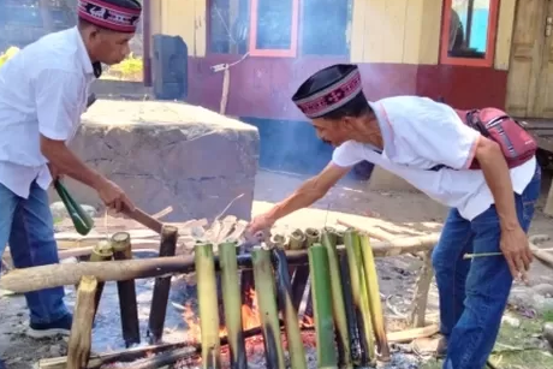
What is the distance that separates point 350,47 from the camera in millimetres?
9006

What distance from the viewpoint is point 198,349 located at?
3391 millimetres

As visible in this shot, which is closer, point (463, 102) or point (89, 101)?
point (89, 101)

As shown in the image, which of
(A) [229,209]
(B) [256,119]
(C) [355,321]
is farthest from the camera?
(B) [256,119]

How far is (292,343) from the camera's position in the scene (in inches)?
129

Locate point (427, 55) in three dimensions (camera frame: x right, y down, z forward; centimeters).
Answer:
(190, -161, 851)

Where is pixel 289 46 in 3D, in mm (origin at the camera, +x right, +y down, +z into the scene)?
(179, -1957, 9583)

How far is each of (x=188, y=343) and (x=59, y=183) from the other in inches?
42.7

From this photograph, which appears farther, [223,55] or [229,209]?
[223,55]

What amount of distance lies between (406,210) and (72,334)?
533 cm

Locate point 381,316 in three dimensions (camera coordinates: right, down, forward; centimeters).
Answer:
(56, 71, 359)

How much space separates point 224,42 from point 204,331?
776 centimetres

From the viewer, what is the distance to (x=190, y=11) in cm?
1045

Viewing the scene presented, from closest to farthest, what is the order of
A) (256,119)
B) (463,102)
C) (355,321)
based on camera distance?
1. (355,321)
2. (463,102)
3. (256,119)

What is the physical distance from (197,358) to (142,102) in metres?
4.89

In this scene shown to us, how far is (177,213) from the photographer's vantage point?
19.7 feet

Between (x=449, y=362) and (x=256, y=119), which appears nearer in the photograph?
(x=449, y=362)

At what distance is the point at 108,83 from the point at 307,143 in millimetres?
5982

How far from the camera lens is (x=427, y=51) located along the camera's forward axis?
8499mm

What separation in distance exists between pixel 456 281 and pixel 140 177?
10.8ft

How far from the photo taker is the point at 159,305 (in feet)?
11.7

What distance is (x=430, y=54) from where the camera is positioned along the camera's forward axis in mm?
8529

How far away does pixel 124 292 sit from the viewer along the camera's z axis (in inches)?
133
